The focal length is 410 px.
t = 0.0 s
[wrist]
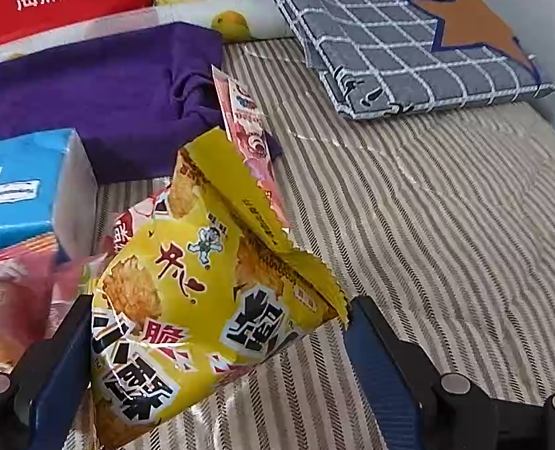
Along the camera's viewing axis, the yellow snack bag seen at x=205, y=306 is 8.6 cm out.
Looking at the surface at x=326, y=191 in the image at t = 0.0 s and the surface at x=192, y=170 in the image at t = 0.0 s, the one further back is the surface at x=326, y=191 in the image at t = 0.0 s.
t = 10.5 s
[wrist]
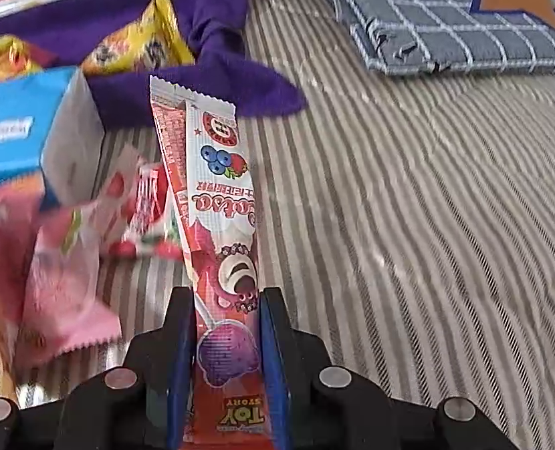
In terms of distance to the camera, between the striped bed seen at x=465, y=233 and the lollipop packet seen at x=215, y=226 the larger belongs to the striped bed.
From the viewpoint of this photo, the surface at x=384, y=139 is 23.9 cm away.
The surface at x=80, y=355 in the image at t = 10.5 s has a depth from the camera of 15.3 cm.
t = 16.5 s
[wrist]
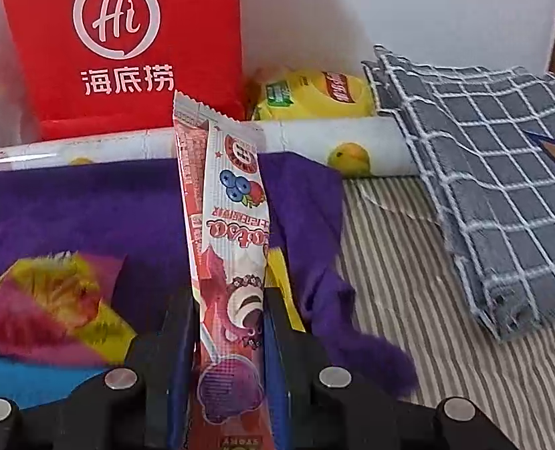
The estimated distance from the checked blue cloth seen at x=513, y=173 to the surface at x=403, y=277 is 15.3 cm.
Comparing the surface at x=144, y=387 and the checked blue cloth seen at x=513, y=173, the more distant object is the checked blue cloth seen at x=513, y=173.
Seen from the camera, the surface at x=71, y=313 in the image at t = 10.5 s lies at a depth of 14.2 cm.
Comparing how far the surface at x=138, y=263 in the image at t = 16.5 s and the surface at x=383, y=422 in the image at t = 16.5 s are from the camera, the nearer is the surface at x=383, y=422 in the image at t = 16.5 s.
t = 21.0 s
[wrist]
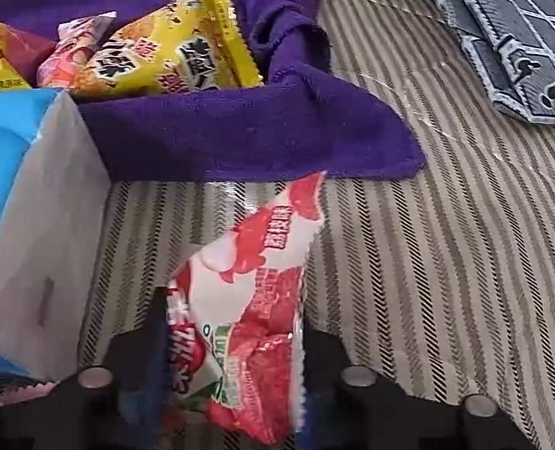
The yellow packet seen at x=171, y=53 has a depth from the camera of 14.1 cm.
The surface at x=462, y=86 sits 20.5 cm from the camera.
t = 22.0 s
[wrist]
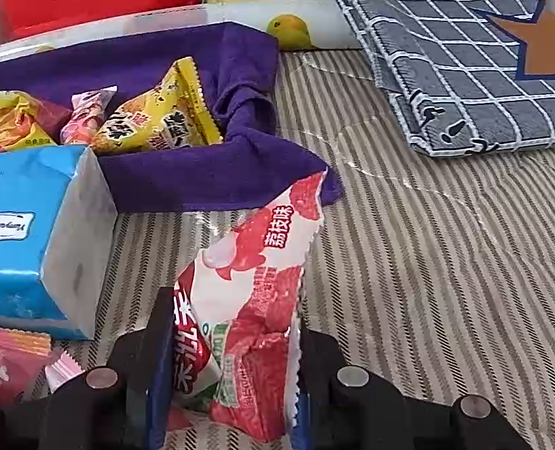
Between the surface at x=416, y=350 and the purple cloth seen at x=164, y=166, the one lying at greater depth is the purple cloth seen at x=164, y=166.
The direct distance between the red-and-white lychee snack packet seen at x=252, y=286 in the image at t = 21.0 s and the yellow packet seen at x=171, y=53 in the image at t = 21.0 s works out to 9.7 cm.
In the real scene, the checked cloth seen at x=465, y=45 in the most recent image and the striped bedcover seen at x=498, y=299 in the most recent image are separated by 24.0 cm, point to point.
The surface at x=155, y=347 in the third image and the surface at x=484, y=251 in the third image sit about 24.6 cm from each other.
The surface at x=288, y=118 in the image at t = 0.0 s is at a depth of 32.6 cm.
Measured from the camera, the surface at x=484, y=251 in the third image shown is 26.4 cm away.
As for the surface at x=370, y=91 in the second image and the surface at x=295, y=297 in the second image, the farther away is the surface at x=370, y=91 in the second image.
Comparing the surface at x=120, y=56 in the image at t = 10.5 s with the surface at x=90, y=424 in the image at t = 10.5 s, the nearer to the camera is the surface at x=90, y=424 in the image at t = 10.5 s.
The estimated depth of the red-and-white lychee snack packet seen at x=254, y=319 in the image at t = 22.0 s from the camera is 9.4 cm.
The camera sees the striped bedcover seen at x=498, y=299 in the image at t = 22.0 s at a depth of 18.5 cm.
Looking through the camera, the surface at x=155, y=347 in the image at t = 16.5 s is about 9.0 cm away.
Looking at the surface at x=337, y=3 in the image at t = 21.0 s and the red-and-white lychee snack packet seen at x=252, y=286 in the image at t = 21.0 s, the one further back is the surface at x=337, y=3 in the image at t = 21.0 s.
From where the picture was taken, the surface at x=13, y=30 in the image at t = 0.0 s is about 38.9 cm away.
